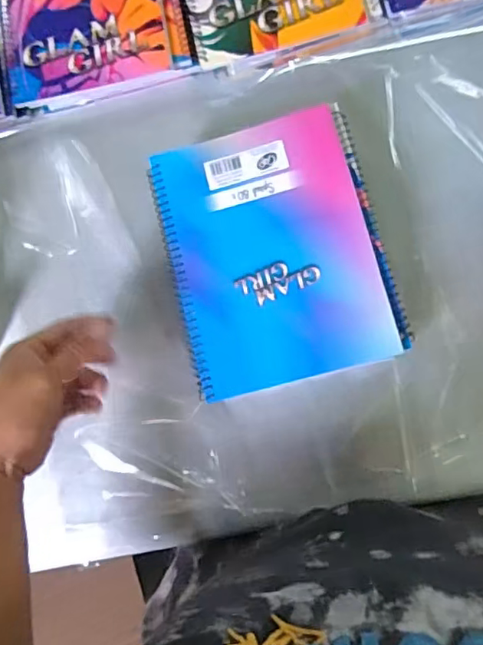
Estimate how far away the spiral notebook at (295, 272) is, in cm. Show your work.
Edge pixels: (249, 127), (312, 378)
Physical size: about 19.4 cm
Size in pixels = sqrt((312 - 249)^2 + (378 - 127)^2) = 259 px
Focal length: about 550 px
Depth = focal length * physical size / size in pixels = 550 * 19.4 / 259 = 41.2 cm
